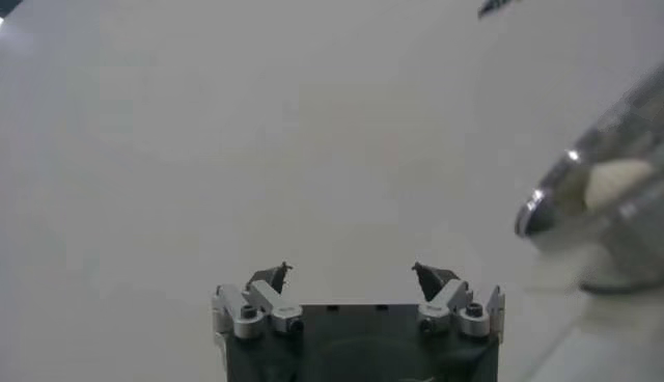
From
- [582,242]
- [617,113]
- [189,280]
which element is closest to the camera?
[582,242]

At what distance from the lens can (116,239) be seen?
1.946ft

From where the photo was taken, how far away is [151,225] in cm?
59.5

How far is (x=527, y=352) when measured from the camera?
56.6 centimetres

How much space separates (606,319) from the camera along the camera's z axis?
0.951ft

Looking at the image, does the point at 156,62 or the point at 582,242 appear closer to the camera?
the point at 582,242

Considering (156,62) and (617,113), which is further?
(156,62)

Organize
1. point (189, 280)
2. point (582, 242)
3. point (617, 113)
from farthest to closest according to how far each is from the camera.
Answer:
point (189, 280) > point (617, 113) > point (582, 242)

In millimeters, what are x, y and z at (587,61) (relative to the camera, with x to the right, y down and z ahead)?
(464, -238, 616)

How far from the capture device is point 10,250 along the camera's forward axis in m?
0.59

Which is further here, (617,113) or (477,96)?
(477,96)

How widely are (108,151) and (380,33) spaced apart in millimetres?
533

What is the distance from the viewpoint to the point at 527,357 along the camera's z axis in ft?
1.86

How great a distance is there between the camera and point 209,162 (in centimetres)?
60.4

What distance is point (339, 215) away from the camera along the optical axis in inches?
23.47

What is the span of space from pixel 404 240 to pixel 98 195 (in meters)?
0.54

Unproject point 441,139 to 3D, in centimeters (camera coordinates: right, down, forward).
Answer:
(19.3, -9.4, 61.0)

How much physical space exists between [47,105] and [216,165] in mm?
332

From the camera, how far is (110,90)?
2.062 ft

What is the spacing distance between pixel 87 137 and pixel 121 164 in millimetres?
83

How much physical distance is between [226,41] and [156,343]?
54.8 cm

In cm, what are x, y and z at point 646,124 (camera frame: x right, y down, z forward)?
(36.8, -8.0, 39.7)

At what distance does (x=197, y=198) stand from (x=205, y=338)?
24.0 centimetres
